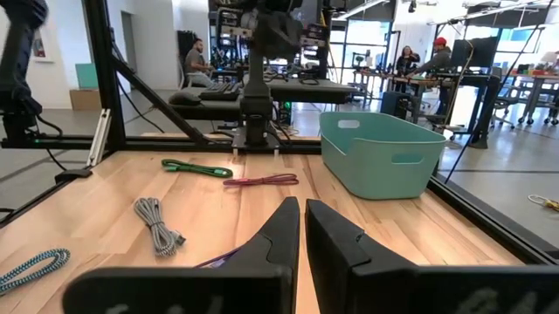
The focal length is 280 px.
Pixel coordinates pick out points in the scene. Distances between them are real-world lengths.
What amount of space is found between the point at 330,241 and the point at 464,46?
523.7 cm

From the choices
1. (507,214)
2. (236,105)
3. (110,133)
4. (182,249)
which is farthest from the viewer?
(507,214)

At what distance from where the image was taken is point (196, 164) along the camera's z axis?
0.659 meters

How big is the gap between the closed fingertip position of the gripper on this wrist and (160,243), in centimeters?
32.5

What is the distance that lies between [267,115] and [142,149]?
1.102 ft

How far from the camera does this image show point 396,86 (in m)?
5.107

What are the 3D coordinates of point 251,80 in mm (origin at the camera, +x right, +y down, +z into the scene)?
(-66, -195, 707)

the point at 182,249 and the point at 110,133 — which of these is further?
the point at 110,133

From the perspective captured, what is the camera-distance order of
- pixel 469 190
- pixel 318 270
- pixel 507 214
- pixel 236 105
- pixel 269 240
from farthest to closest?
pixel 469 190 → pixel 507 214 → pixel 236 105 → pixel 318 270 → pixel 269 240

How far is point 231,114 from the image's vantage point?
41.76 inches

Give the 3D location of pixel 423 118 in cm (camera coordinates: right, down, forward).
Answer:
(254.2, -70.7, 492.3)

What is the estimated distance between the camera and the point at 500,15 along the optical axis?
4822 millimetres

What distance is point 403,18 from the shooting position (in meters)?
5.084

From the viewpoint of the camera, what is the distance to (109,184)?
542mm

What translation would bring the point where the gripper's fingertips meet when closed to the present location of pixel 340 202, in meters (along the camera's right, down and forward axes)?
(0.103, 0.062, 0.405)

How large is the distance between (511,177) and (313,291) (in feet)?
12.177

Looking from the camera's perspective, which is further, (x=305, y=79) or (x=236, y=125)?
(x=305, y=79)

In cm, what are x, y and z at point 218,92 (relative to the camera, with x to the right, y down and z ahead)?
(-23.9, -26.7, 115.2)

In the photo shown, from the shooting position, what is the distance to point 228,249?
37.5 centimetres

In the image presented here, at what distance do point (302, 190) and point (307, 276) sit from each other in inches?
9.11

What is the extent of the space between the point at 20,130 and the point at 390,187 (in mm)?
879

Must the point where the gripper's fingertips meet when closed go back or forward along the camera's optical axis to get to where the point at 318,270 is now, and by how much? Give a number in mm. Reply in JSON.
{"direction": "back", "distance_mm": 19}

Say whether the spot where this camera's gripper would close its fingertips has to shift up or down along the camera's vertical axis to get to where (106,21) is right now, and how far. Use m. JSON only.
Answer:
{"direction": "up", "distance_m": 0.328}

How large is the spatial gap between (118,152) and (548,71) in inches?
249.71

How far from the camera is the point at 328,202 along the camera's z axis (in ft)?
1.680

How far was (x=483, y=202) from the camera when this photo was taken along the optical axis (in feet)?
7.980

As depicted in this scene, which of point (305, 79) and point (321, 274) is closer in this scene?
point (321, 274)
